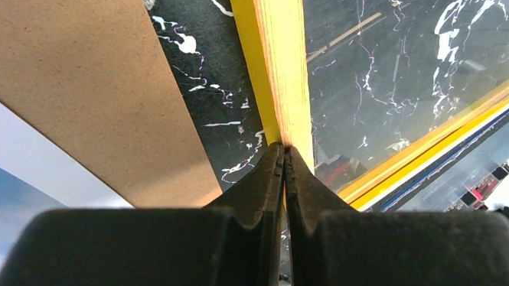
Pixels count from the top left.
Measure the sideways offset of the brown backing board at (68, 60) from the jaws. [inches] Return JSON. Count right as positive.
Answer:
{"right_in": -2.1}
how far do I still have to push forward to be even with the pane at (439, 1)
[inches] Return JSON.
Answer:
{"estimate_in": 2.8}
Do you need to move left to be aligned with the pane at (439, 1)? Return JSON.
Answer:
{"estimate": false}
